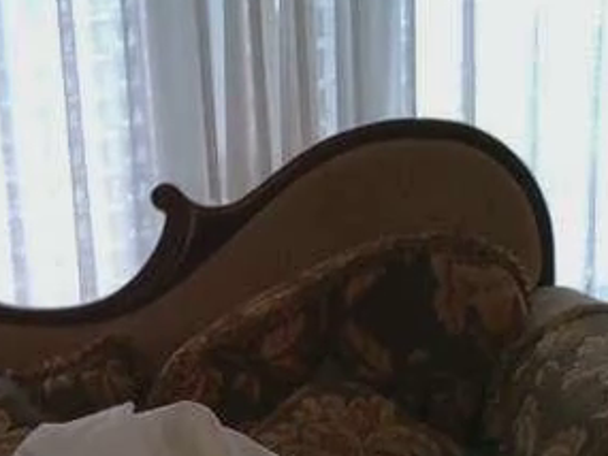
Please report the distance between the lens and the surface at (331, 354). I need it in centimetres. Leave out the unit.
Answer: 152.9
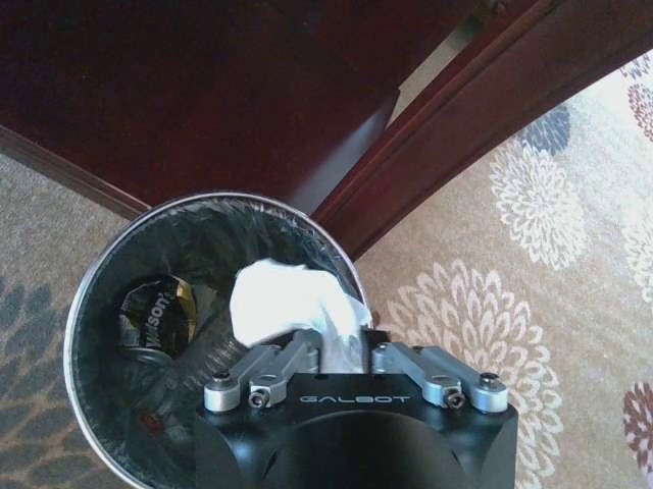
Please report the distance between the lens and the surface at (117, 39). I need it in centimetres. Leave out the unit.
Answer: 52.6
